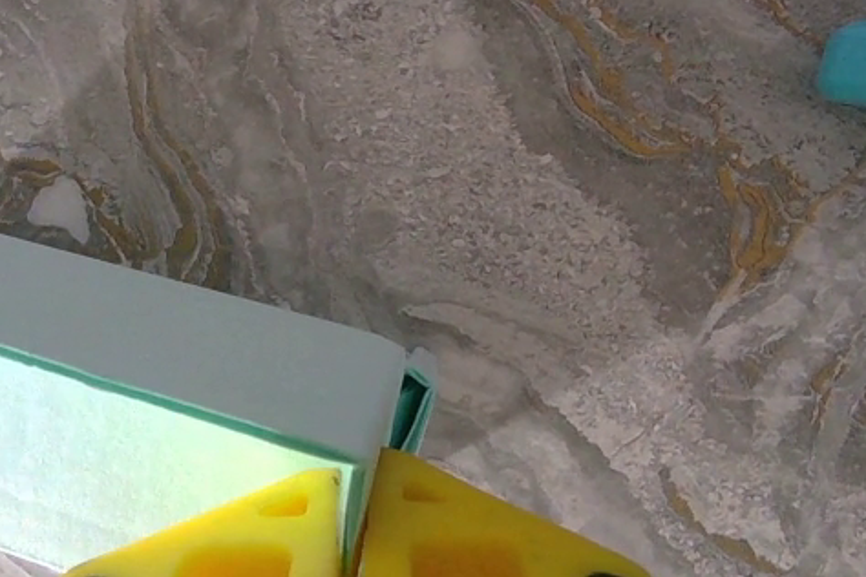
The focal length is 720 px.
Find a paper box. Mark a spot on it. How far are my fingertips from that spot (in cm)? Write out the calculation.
Where the fingertips would meet: at (346, 500), depth ≈ 9.3 cm
Paper box: at (37, 402), depth ≈ 10.2 cm
Ahead = object depth - fingertip depth = 10.2 - 9.3 = 0.9 cm
Right of the fingertips ≈ -4.4 cm
Down from the fingertips ≈ -1.1 cm
Straight-line distance = sqrt(ahead^2 + right^2 + down^2) = sqrt(0.9^2 + (-4.4)^2 + (-1.1)^2) = 4.6 cm
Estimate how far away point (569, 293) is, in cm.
19.4
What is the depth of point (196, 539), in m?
0.072
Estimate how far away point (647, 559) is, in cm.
19.0
